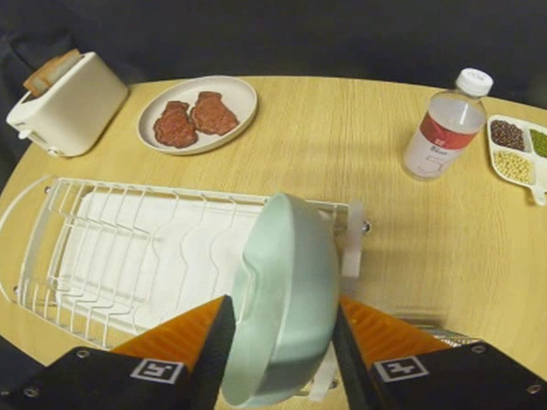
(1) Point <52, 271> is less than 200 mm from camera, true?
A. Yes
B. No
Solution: B.
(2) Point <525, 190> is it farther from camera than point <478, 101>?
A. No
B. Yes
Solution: B.
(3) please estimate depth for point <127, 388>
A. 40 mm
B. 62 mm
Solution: B.
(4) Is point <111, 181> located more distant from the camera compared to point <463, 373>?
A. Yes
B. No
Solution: A.
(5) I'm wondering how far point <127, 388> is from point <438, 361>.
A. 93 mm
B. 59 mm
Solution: A.
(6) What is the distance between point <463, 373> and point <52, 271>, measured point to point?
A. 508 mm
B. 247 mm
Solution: A.
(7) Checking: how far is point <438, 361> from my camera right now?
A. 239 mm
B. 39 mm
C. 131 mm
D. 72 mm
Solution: D.
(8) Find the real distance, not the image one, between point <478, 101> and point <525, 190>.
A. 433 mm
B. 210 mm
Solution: B.
